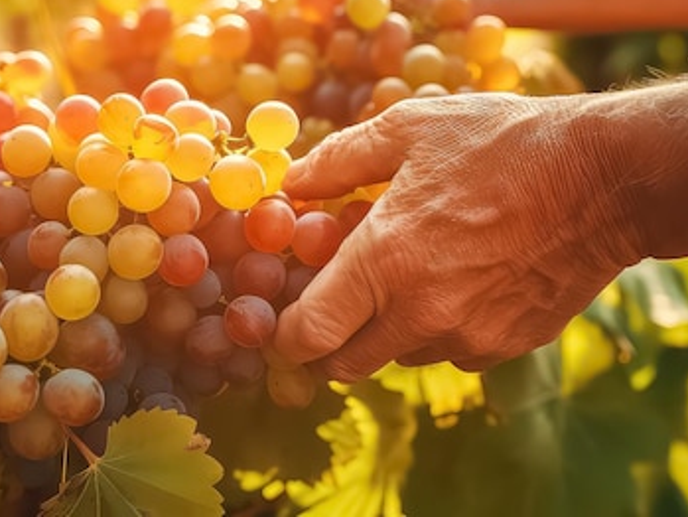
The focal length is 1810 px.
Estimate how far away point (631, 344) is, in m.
0.83
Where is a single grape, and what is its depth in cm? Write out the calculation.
Pixel: (89, 346)
Edges: (58, 340), (125, 352)
Span in pixels = √((125 − 58)² + (352 − 340)²) = 68 px
Real span ≈ 2.3 cm
Distance = focal length × real span ÷ span in pixels = 1810 × 2.3 ÷ 68 = 61.2 cm
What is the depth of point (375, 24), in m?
0.76
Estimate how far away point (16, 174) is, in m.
0.64
